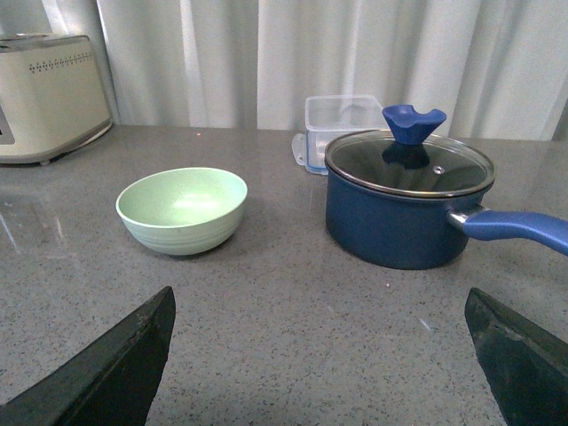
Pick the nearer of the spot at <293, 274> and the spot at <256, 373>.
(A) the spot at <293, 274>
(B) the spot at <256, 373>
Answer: (B)
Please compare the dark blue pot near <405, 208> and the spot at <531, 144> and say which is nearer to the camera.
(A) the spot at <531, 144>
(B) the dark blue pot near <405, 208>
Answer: (B)
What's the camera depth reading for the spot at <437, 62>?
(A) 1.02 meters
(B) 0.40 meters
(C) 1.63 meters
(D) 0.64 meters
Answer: (D)
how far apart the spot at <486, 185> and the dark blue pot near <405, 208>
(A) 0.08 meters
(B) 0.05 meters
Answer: (A)
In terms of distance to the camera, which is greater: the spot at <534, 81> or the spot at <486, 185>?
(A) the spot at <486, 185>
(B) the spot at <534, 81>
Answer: (B)
